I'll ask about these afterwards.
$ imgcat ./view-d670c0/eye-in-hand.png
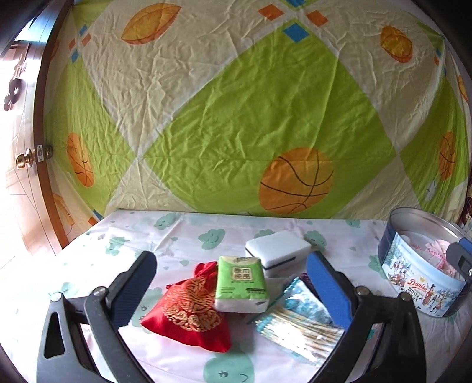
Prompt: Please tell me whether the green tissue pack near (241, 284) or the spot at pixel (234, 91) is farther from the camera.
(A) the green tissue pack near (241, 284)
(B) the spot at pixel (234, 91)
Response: (B)

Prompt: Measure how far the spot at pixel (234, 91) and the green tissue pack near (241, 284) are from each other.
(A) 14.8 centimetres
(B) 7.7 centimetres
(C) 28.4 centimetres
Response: (C)

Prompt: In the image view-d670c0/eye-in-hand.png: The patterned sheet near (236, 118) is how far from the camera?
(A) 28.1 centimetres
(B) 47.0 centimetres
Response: (A)

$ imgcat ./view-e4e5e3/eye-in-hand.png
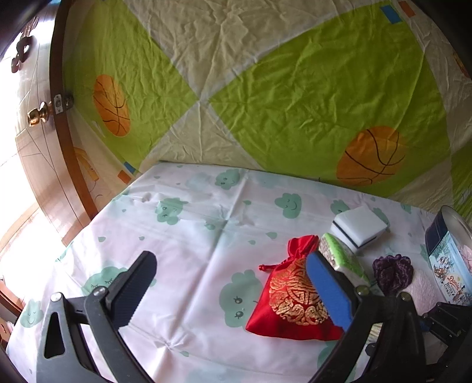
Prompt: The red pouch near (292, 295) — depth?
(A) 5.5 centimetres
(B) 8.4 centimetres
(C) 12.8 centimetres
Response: (C)

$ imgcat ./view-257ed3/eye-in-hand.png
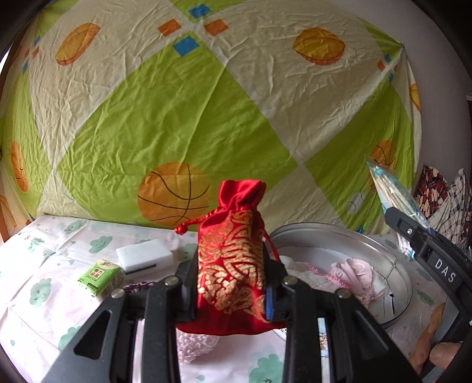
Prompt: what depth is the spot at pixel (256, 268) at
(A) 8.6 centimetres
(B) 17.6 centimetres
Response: (A)

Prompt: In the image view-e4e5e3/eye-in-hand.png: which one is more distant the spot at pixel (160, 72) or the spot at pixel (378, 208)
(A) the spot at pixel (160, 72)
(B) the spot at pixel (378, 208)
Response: (B)

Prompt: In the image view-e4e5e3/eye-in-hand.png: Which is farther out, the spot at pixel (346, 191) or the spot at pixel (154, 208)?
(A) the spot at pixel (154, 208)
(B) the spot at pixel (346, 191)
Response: (B)

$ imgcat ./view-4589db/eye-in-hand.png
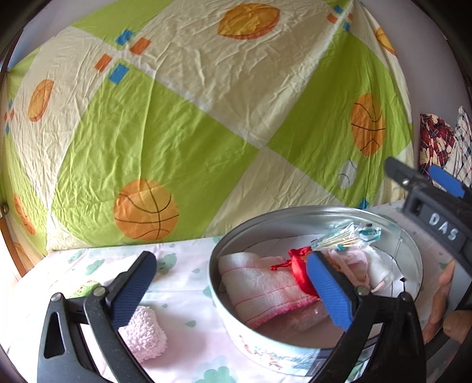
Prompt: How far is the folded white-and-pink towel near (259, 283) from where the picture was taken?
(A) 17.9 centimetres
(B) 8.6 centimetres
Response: (A)

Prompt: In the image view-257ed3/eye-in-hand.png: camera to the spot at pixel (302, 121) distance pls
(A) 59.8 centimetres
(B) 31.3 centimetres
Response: (B)

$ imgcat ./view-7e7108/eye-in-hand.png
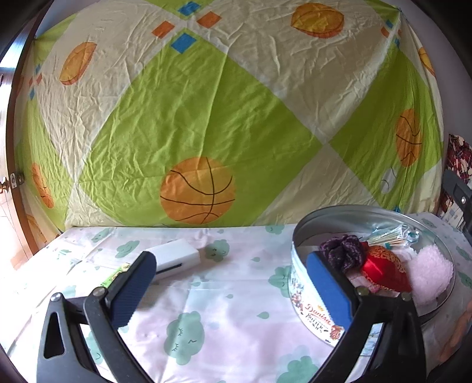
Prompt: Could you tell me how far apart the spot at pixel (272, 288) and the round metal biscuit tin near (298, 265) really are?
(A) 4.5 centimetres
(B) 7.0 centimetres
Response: (B)

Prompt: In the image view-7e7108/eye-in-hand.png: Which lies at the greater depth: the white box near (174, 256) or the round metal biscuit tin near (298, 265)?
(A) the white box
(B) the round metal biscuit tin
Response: (A)

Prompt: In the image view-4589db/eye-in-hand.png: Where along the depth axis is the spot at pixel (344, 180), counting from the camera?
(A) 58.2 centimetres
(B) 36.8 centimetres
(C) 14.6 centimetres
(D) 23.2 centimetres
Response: (B)

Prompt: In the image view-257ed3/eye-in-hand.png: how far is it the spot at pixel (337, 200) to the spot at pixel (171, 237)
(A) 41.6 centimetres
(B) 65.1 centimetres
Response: (A)

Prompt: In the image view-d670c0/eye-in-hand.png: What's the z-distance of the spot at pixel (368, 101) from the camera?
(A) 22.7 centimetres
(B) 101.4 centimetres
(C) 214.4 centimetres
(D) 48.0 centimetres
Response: (A)

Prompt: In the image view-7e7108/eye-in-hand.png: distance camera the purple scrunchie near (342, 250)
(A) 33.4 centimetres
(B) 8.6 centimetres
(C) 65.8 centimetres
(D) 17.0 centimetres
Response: (D)

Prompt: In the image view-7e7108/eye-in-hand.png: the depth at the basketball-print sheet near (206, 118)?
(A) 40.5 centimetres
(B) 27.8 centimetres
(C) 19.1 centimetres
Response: (B)

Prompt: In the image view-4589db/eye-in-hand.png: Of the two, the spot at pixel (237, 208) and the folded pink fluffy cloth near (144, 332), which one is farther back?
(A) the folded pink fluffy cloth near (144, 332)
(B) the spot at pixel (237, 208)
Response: (B)

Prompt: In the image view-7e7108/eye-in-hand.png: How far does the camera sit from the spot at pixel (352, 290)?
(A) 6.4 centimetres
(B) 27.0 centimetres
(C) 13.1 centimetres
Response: (A)

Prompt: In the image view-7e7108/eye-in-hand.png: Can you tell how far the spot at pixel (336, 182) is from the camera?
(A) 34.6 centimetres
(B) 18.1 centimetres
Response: (A)

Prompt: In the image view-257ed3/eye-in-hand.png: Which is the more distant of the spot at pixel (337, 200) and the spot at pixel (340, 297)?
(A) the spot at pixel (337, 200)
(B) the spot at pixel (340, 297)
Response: (A)

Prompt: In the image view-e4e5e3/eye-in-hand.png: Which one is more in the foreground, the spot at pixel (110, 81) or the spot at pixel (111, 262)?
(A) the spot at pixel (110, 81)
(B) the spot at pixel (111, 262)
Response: (B)

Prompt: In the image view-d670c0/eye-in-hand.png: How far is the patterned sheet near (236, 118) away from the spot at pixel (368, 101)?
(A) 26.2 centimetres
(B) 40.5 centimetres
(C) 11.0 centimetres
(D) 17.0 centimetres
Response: (A)

